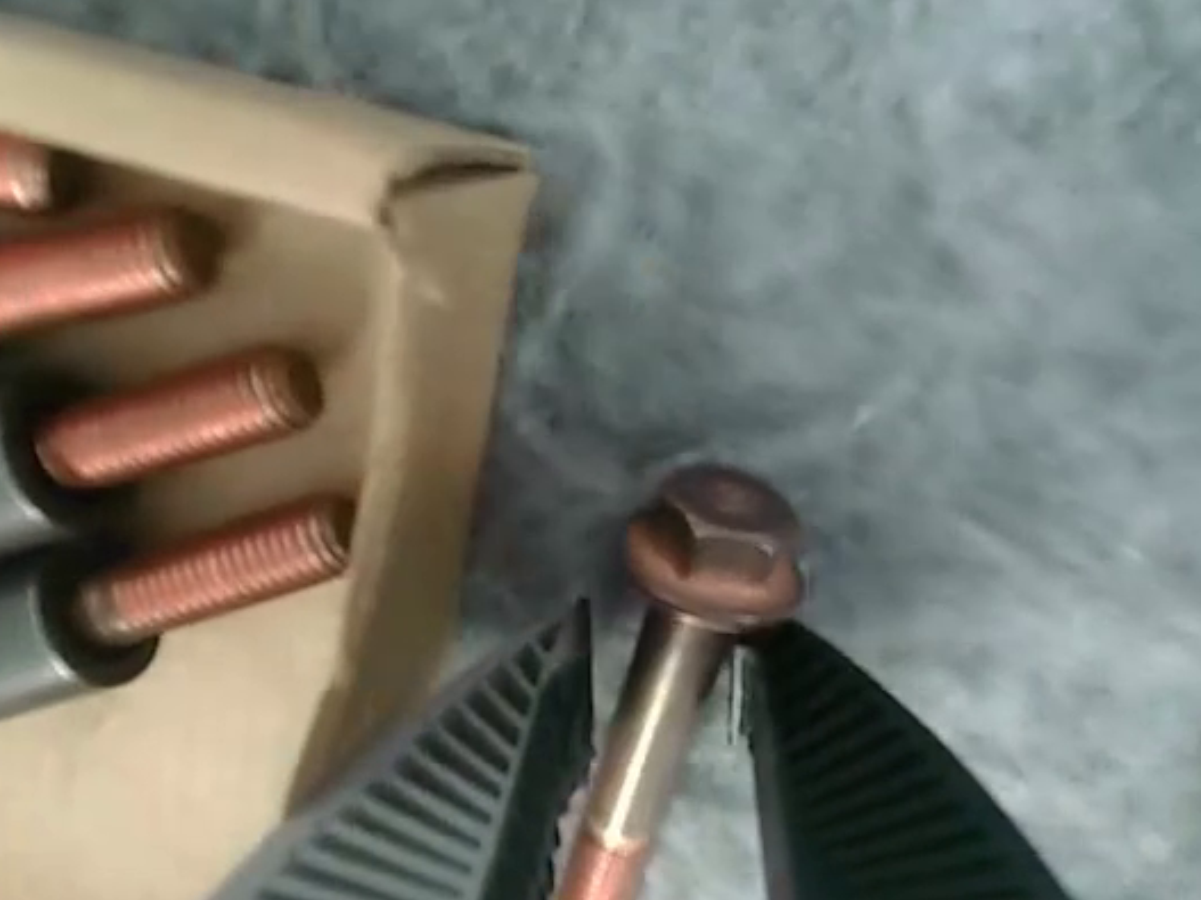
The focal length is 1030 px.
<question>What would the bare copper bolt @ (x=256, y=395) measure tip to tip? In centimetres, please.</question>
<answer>3.2 centimeters.</answer>
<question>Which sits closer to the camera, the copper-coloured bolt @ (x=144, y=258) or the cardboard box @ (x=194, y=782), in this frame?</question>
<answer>The copper-coloured bolt.</answer>
